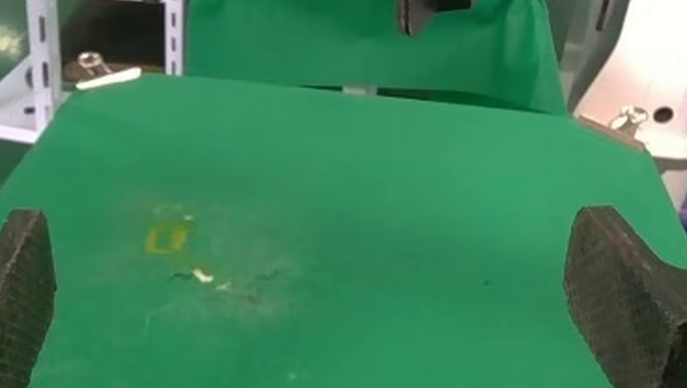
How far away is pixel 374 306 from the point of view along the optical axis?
61.5 centimetres

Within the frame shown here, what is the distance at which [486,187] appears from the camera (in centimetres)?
76.3

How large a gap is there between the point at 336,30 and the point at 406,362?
851 millimetres

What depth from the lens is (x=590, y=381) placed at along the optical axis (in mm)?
581

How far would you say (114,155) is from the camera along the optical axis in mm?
731

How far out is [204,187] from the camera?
2.325 feet

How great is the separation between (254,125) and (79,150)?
6.80 inches

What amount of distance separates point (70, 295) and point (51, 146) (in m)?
0.205

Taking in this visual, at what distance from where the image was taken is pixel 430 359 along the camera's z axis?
0.580 meters

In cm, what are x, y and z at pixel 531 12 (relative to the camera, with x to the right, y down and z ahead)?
(28.3, -28.0, 128.0)

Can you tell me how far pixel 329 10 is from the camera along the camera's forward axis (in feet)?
4.305

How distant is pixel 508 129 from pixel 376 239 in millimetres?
247

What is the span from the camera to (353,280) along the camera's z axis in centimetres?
63.5

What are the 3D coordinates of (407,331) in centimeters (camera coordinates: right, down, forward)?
(4.4, 9.9, 59.8)

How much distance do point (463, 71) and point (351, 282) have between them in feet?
2.675

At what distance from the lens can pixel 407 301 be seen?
2.049 feet

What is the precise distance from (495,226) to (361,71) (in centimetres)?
70.3

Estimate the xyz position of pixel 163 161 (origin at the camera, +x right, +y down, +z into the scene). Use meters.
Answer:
(-0.166, -0.030, 0.733)
